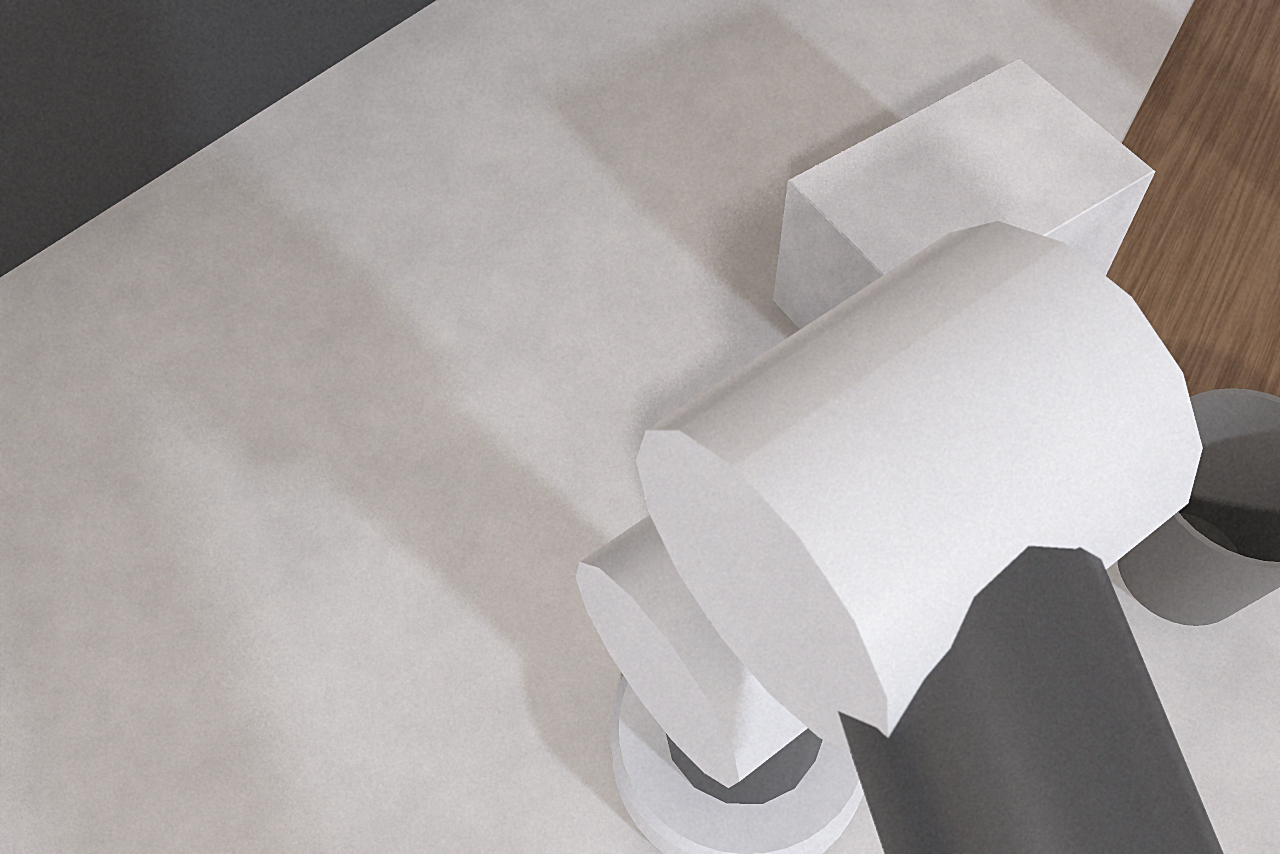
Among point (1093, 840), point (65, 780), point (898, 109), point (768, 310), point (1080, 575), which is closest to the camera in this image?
point (1093, 840)

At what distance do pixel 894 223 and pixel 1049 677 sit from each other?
0.390 metres

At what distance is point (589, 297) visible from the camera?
0.715 m

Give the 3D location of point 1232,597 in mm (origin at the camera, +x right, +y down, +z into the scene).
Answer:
(264, 76, 560)

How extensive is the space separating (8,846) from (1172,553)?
531 mm

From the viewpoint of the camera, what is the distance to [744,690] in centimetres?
37.7

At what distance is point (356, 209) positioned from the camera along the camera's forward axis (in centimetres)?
75.2

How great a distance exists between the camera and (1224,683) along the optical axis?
59.0 cm

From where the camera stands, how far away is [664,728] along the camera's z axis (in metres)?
0.445

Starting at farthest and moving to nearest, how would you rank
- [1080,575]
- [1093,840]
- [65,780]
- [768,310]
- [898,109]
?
1. [898,109]
2. [768,310]
3. [65,780]
4. [1080,575]
5. [1093,840]

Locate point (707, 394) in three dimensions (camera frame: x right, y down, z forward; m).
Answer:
(0.015, -0.007, 0.287)

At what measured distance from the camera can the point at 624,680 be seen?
1.839 feet

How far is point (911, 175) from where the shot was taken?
2.056 feet

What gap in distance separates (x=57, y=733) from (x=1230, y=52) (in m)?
0.789

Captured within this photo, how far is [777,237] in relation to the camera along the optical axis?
2.416 ft

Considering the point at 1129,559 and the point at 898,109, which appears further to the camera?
the point at 898,109

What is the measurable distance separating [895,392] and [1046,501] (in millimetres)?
39

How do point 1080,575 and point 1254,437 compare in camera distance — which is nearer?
point 1080,575

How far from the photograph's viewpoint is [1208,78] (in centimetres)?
79.9

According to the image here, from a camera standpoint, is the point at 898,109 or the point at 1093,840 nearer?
the point at 1093,840

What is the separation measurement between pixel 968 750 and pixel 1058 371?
8.1 centimetres

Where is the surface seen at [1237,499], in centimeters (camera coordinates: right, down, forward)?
(29.0, 3.5, 61.0)

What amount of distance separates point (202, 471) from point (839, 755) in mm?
356
